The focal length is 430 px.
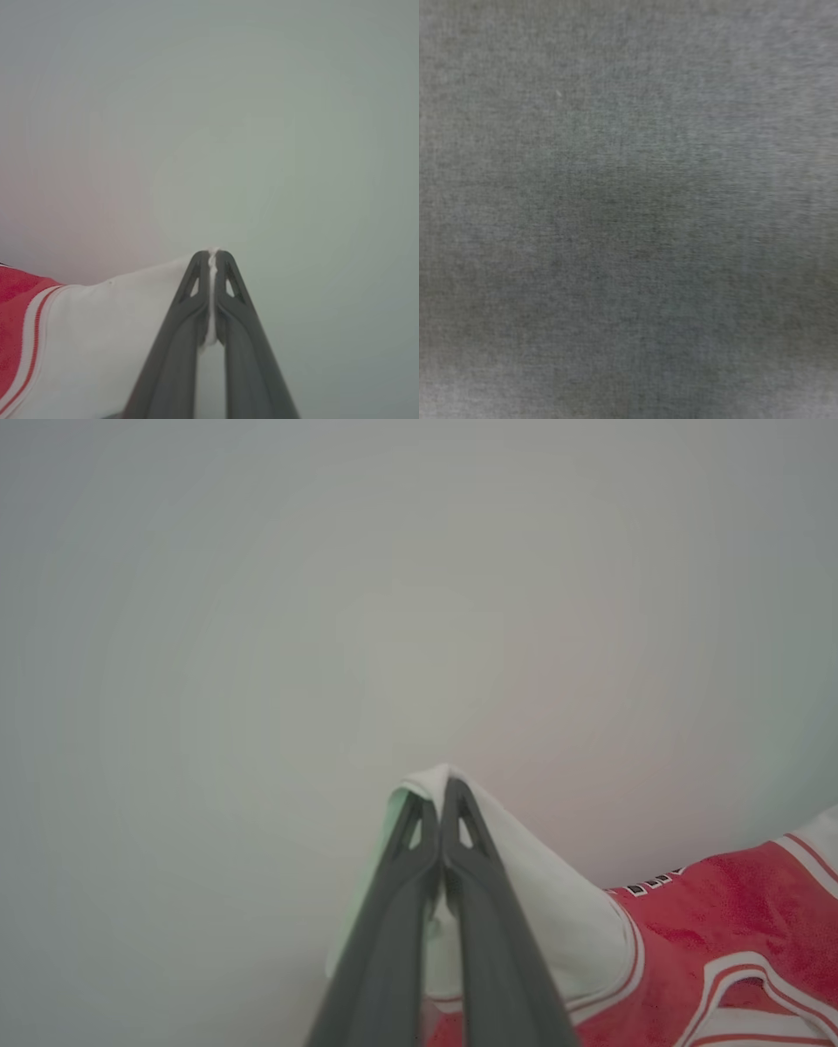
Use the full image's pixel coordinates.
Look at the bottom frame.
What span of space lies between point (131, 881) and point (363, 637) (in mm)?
170

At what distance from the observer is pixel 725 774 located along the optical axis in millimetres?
270

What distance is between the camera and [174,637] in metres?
0.211

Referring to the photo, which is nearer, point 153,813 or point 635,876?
point 153,813

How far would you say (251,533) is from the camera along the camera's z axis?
0.204m

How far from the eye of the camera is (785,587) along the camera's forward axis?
0.780 ft

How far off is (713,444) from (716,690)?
0.146 meters

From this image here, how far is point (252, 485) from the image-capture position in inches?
7.80

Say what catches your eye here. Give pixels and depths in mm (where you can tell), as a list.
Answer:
- white sleeve (554, 908)
- pale wall (238, 637): 215 mm

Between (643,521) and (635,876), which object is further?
(635,876)

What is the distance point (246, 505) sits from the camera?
0.200 m

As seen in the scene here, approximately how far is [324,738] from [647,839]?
8.27 inches

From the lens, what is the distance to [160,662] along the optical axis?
8.40 inches

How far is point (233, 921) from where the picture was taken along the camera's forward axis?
22.2cm

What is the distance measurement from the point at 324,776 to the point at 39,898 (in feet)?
0.499

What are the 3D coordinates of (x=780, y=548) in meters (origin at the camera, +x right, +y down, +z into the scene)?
(0.220, -0.113, 0.239)

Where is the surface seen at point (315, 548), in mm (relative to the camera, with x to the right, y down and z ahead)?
(-50, -90, 209)
